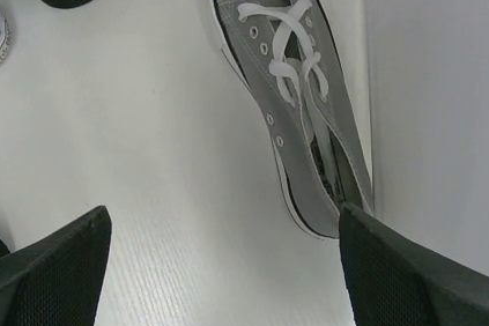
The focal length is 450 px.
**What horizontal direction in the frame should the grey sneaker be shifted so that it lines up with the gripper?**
Left.

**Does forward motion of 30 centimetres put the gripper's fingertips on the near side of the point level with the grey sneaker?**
No.

